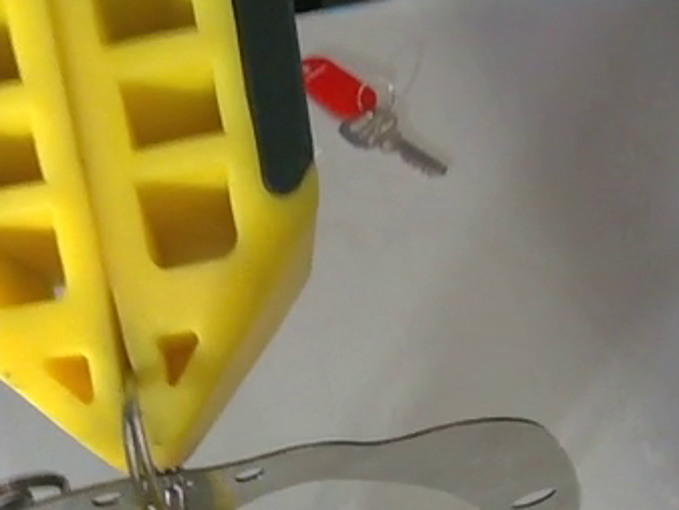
Question: How far from the camera would you say the spot at (x=81, y=166) is?
Answer: About 0.084 m

Question: Is the spot at (x=297, y=244) located more distant from the camera compared to the spot at (x=593, y=355)? Write 1 for yes and 0 for no.
Answer: 0

Question: How far do you reckon the spot at (x=252, y=386) is from the spot at (x=25, y=176)?
Answer: About 0.213 m

Question: How far are the spot at (x=297, y=244) and the spot at (x=593, y=355) from each other?
Answer: About 0.244 m

Question: Work out how far the spot at (x=553, y=404) is from the camera's viewpoint.
Answer: About 0.297 m

Question: Tell me how far into the scene the spot at (x=573, y=396) sits, measured from the camera.
Answer: About 0.299 m

Question: From the camera, how far is the spot at (x=25, y=176)?
Answer: About 0.090 m

Question: How far do you reckon the spot at (x=81, y=166) is from the spot at (x=573, y=396)?
Answer: About 0.250 m

